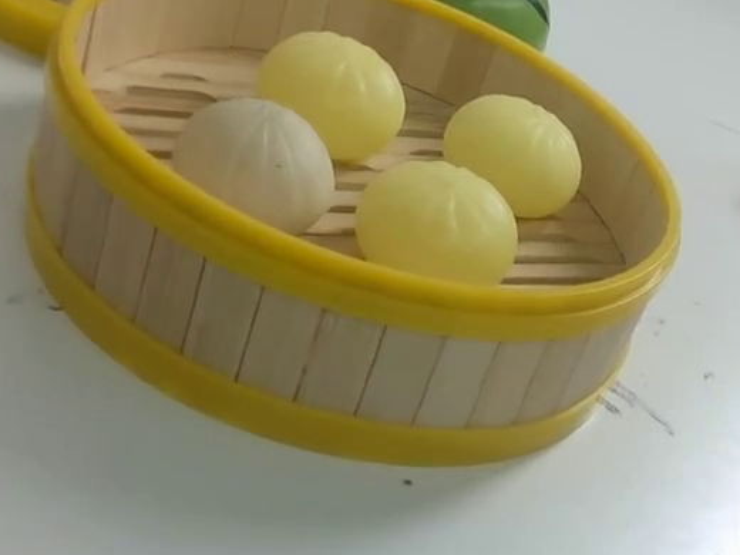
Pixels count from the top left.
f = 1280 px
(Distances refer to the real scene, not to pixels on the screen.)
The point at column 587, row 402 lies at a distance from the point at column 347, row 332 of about 109 mm.
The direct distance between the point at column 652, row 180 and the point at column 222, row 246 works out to 189 mm.
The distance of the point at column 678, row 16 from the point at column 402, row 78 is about 364 mm.
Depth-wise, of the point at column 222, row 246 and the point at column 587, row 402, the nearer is the point at column 222, row 246.
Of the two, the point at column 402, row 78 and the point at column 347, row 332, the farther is the point at column 402, row 78.
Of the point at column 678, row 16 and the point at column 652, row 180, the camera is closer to the point at column 652, row 180.
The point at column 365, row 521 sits 378 mm from the camera.
